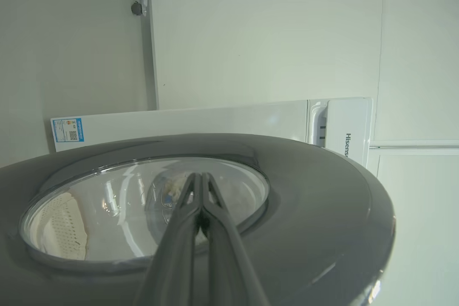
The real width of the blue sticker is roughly 6.3 centimetres.
